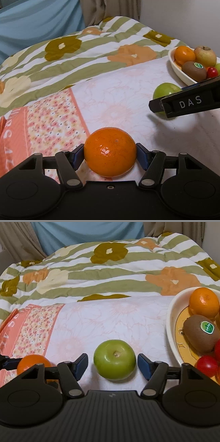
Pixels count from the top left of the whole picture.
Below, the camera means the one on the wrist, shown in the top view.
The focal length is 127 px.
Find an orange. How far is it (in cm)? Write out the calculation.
Pixel: (111, 144)
Edges: (83, 152), (136, 152)
Apparent size = 136 - 83 = 53 px
Real size ~ 5.6 cm
Depth = focal length * real size / apparent size = 127 * 5.6 / 53 = 13.4 cm
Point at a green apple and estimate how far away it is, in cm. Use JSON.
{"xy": [165, 90], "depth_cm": 17.0}
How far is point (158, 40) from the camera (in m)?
0.737
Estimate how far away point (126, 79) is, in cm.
25.5
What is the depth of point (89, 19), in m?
0.943
